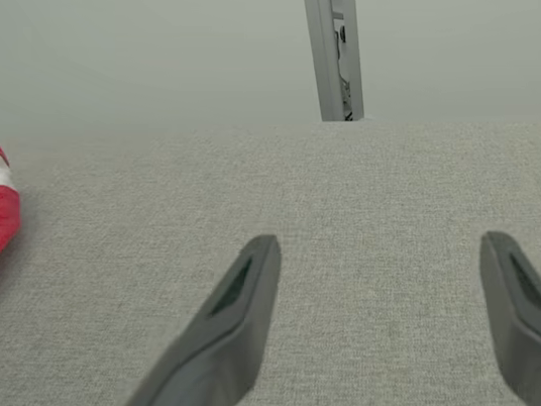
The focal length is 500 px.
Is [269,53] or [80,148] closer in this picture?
[80,148]

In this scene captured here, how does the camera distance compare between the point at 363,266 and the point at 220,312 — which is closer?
the point at 220,312

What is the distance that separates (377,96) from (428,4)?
0.489ft

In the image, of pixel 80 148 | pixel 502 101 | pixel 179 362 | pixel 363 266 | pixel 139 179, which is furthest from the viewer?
pixel 502 101

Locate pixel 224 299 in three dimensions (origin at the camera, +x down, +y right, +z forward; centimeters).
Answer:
(1.7, -0.8, 9.0)

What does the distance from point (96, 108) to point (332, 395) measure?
2.388 ft

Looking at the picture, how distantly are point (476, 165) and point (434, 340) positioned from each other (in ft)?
0.562

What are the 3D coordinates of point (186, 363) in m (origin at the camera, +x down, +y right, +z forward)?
(0.024, -0.012, 0.078)

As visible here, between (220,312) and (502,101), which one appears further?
(502,101)

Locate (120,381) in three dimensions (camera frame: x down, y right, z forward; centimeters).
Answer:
(7.6, -6.3, 23.0)

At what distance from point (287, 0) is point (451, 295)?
1.825 ft

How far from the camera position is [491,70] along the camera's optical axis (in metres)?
0.671

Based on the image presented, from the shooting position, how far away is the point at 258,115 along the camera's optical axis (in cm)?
77.9

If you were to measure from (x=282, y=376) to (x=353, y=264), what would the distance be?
0.246ft

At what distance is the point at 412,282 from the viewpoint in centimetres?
24.5

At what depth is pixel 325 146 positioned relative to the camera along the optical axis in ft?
1.321

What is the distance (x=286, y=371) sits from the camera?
0.709ft

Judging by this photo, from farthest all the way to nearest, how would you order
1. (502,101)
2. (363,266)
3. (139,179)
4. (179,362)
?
(502,101), (139,179), (363,266), (179,362)

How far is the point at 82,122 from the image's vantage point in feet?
2.785

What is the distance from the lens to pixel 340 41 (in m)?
0.709

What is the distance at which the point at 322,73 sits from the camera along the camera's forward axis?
2.405 feet

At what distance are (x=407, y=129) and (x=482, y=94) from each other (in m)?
0.348

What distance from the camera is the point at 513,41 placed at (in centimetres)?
64.2
